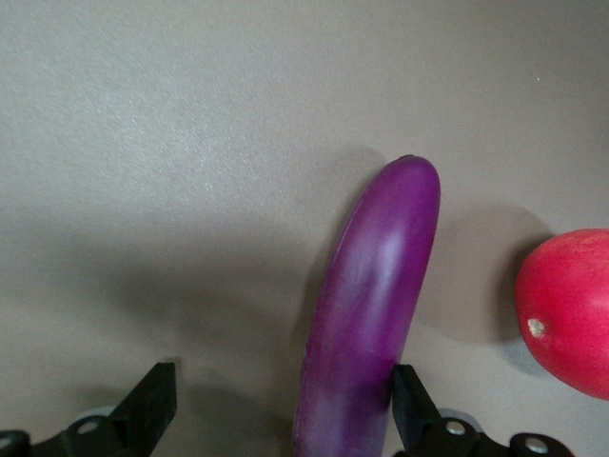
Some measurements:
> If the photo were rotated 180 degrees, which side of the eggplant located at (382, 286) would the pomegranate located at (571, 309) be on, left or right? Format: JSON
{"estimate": "left"}
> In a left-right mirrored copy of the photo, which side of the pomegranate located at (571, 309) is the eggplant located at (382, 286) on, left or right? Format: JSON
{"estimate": "right"}
